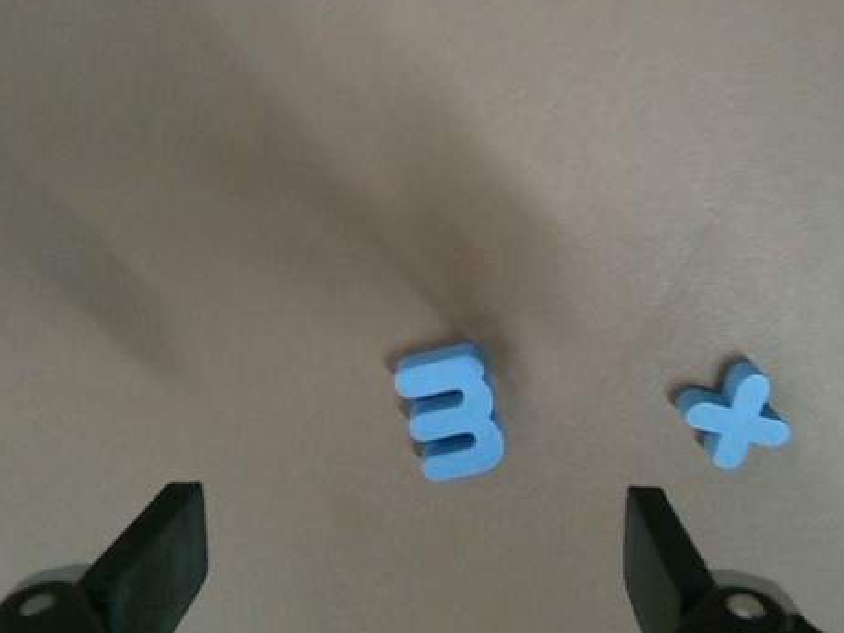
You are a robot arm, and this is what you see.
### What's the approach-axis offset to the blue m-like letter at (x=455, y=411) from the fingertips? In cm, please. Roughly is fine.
Roughly 3 cm ahead of the tips.

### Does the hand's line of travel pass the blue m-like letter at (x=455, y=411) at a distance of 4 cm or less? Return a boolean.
True

